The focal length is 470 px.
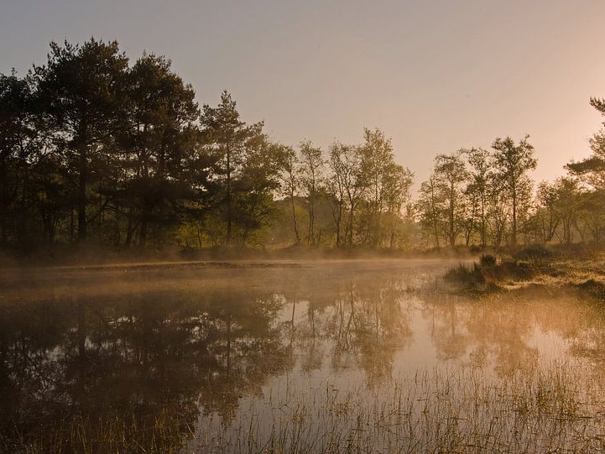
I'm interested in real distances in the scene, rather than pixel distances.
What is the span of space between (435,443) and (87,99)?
106 ft

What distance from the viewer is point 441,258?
50921 mm

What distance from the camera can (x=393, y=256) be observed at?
5383 centimetres

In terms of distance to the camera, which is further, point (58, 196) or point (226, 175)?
point (226, 175)

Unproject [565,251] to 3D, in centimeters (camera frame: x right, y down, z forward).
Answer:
(1641, 152, 2963)

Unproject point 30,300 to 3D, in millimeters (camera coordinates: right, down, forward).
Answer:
(-9835, 2641, 17070)

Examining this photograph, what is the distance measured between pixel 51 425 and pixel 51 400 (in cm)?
112

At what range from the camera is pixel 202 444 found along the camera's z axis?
5.69 m

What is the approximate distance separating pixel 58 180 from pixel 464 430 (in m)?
36.1

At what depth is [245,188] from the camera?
4418 centimetres

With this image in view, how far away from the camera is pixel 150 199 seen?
36012 millimetres

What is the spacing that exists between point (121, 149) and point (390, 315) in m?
26.3

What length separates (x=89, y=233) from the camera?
129ft

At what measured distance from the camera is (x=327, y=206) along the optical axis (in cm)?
6628

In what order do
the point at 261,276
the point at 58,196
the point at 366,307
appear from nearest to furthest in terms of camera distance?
1. the point at 366,307
2. the point at 261,276
3. the point at 58,196

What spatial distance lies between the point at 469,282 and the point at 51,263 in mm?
25370

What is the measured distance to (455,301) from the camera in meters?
17.3

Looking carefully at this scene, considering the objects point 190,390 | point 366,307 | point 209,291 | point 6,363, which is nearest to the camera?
point 190,390

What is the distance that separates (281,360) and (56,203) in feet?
97.5

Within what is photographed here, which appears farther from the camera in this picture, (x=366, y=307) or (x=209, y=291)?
(x=209, y=291)

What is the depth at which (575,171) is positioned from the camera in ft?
133

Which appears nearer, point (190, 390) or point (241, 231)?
point (190, 390)

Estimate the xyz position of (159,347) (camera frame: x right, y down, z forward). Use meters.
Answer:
(-3.24, 2.73, 10.68)
